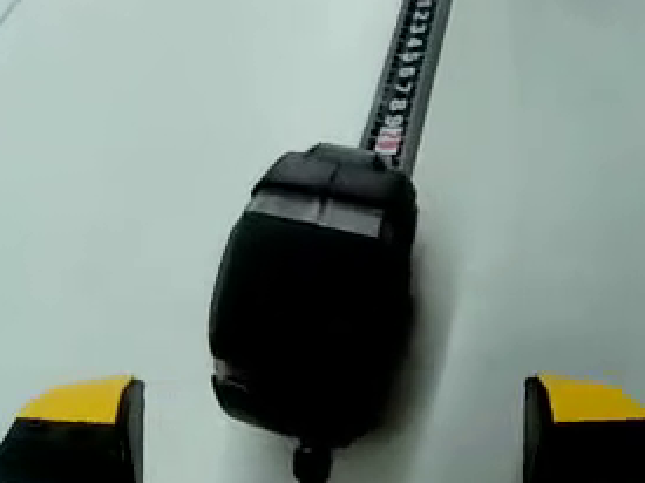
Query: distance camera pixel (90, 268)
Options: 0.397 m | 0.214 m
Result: 0.214 m
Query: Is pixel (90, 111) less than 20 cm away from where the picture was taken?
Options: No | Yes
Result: No
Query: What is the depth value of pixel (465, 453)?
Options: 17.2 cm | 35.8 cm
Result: 17.2 cm
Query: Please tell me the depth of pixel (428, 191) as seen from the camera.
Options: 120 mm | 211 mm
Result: 211 mm
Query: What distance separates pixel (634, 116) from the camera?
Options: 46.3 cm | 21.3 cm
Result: 21.3 cm
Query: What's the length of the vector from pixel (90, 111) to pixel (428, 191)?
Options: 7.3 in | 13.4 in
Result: 7.3 in
